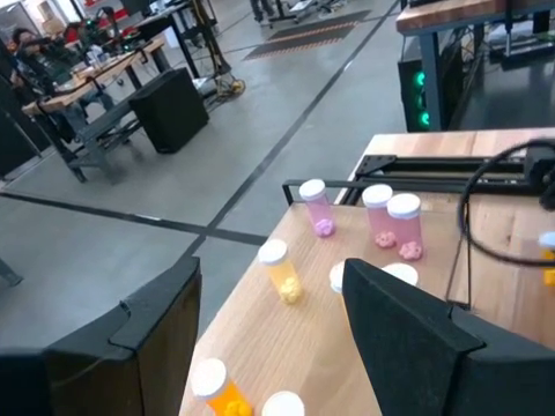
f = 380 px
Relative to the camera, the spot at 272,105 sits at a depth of 3.27 meters.
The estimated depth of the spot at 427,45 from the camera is 1.44 meters.
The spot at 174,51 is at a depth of 4.21 meters.
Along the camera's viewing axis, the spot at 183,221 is 2.34 meters out.
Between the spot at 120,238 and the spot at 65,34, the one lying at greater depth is the spot at 65,34.
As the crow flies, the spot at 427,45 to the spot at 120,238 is 2.04 meters.
